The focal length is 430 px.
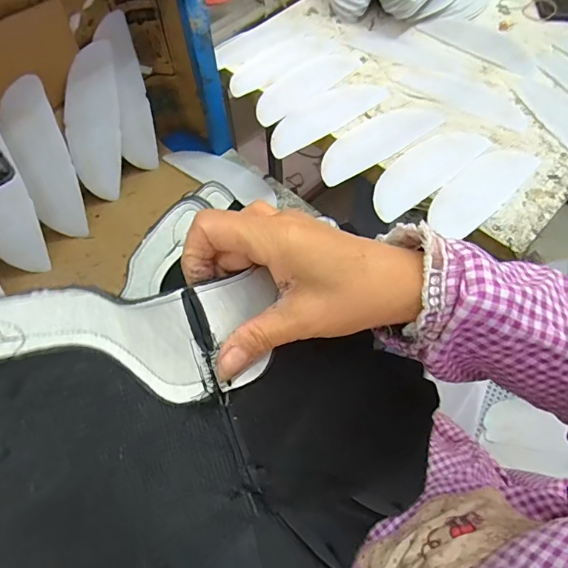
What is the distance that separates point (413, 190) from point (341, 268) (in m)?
0.354

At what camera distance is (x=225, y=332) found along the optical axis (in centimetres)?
23.4

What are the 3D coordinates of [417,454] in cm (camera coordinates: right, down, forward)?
(10.9, 14.0, 35.0)

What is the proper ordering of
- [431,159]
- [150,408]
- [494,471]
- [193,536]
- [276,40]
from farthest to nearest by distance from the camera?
1. [276,40]
2. [431,159]
3. [494,471]
4. [150,408]
5. [193,536]

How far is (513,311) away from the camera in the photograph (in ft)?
0.749

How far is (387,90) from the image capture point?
625 millimetres

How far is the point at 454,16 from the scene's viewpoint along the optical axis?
0.719 meters

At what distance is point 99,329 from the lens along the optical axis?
9.81 inches

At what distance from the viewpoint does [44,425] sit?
235 millimetres

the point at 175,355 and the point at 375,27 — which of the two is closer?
the point at 175,355

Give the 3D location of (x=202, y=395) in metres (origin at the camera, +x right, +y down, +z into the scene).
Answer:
(-0.044, 0.061, 0.235)

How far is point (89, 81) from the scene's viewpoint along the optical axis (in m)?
0.532

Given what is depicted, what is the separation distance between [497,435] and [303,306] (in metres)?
0.765

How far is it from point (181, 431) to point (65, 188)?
427 mm

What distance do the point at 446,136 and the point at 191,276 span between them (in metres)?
0.487

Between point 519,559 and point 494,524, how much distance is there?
0.367 feet

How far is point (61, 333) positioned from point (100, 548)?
115 mm

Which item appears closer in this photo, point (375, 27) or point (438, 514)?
point (438, 514)

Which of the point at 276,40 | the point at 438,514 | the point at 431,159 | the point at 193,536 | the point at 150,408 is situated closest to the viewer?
the point at 193,536

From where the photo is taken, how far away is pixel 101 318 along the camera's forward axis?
0.818 ft

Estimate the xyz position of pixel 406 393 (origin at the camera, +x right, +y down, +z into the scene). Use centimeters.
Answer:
(10.3, 9.2, 36.0)

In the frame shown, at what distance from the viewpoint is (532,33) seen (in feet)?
2.279

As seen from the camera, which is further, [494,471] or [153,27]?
[153,27]
